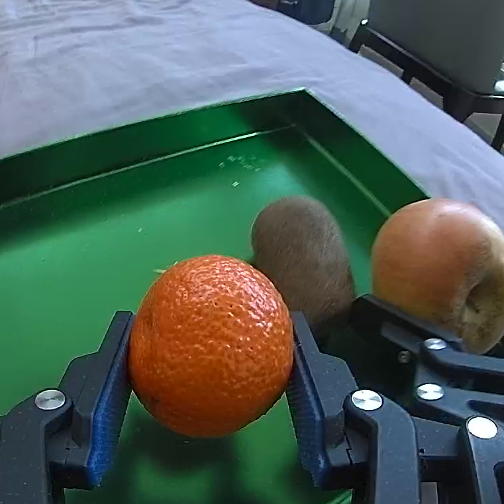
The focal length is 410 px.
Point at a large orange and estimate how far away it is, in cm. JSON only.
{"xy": [211, 328], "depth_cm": 8.7}
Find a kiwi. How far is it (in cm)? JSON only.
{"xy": [296, 238], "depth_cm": 17.6}
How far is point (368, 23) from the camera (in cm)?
95.1
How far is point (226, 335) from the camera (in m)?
0.09
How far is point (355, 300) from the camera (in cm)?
15.6
